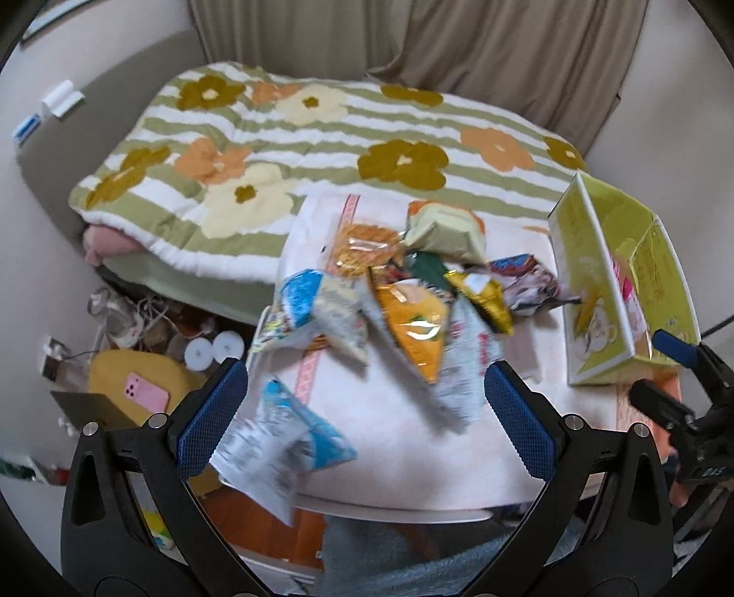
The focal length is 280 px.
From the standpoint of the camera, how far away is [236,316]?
28.95 inches

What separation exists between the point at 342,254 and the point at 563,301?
11.00 inches

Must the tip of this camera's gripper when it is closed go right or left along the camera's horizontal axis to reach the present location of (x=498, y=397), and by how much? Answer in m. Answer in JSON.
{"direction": "right", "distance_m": 0.050}

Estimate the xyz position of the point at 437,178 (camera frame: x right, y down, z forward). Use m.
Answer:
(0.198, -0.289, 0.743)

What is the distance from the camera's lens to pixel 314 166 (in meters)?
0.711

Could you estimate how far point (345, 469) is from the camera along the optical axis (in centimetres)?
23.8

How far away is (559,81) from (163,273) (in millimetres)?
1777

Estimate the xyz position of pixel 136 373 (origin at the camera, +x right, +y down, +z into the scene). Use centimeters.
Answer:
(-60.0, 23.8, 51.6)

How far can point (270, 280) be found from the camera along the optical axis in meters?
0.522

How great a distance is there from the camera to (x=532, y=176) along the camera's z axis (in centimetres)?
80.5

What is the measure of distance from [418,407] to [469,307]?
0.123 metres

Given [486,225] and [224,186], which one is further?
[224,186]

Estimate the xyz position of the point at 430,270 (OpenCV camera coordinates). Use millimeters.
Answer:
(81, -14, 355)

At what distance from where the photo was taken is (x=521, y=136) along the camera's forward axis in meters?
0.915

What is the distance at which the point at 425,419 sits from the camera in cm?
27.1

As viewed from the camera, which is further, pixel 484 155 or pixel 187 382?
pixel 484 155

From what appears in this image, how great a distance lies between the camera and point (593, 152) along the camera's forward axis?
3.303 feet

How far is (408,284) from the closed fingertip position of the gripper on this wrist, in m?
0.132

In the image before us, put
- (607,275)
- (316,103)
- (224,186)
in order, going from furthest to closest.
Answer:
(316,103) → (224,186) → (607,275)

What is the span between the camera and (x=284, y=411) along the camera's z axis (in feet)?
0.692

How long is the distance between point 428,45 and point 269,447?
1.425 metres

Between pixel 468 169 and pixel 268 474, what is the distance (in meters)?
0.878

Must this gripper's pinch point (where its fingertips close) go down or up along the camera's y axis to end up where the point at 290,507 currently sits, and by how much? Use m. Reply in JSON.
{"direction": "down", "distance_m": 0.151}

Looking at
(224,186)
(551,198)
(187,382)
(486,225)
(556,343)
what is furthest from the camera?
(551,198)

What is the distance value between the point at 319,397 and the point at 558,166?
1.149 meters

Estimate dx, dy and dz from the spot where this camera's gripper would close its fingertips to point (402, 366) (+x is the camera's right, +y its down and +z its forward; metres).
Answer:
(0.039, 0.059, 0.170)
